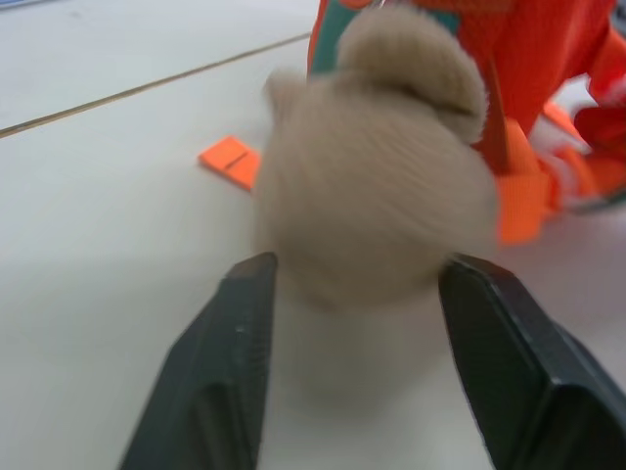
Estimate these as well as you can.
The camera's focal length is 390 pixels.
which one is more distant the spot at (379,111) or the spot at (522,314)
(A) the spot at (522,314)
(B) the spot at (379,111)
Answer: (B) the spot at (379,111)
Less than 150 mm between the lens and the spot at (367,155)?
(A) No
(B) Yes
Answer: (B) Yes
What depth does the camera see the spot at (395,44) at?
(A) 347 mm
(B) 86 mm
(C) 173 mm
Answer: (B) 86 mm
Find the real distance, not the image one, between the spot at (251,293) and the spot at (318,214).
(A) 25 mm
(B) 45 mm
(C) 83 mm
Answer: (A) 25 mm
